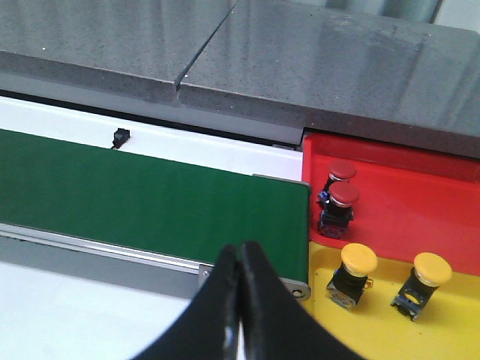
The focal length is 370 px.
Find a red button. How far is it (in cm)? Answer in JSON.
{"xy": [342, 169], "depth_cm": 49.9}
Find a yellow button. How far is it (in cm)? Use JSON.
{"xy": [432, 268], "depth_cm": 38.4}
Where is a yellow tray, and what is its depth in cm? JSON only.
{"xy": [373, 329], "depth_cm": 40.5}
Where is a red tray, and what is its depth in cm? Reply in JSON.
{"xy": [417, 206], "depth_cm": 56.9}
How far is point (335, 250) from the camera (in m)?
0.45
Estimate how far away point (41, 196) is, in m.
0.42
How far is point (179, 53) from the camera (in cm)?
69.9
